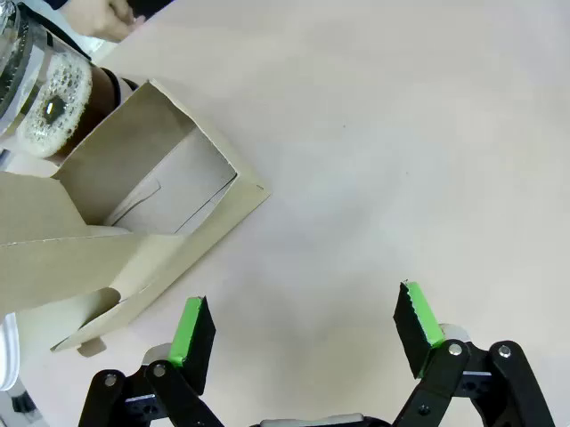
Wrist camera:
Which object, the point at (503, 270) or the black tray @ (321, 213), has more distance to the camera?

This image doesn't seem to have a black tray in it.

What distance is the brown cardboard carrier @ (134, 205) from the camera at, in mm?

261 millimetres

